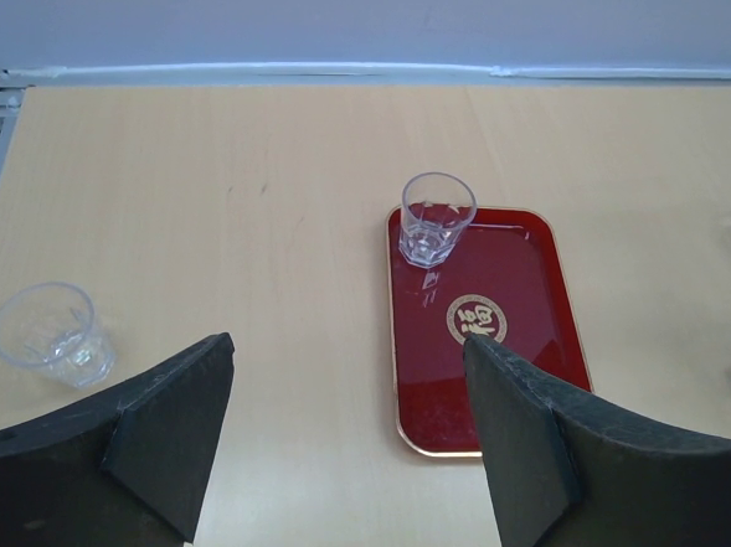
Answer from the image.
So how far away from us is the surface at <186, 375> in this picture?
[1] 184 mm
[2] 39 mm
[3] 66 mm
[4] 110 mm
4
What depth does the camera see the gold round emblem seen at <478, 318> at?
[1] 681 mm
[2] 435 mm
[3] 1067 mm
2
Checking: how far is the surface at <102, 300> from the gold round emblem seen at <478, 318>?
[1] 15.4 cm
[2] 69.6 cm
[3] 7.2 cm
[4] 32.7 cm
4
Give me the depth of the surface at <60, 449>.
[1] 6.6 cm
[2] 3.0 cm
1
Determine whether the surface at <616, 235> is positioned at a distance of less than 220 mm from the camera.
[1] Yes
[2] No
2
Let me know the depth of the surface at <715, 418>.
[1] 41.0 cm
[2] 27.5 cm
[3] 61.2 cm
1
